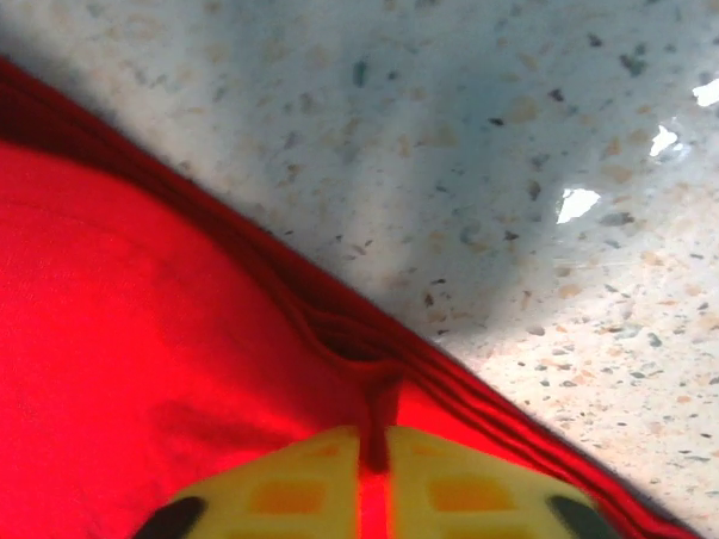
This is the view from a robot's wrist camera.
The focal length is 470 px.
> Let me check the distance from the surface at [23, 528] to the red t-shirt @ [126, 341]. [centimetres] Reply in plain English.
Straight line: 13.1 centimeters.
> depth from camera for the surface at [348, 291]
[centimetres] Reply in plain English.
I'd estimate 9.2 centimeters.
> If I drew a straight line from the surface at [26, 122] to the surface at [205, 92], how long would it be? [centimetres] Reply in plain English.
approx 3.5 centimeters
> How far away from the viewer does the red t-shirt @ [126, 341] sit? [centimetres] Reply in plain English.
About 10.9 centimeters from the camera.
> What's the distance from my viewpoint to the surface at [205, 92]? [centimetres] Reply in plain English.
Looks like 7.2 centimeters.
